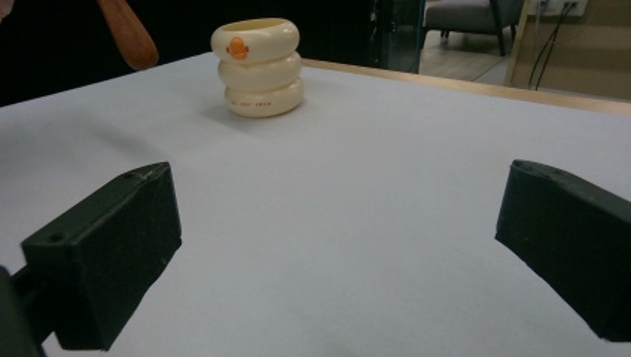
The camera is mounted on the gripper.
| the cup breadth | 0.10 meters |
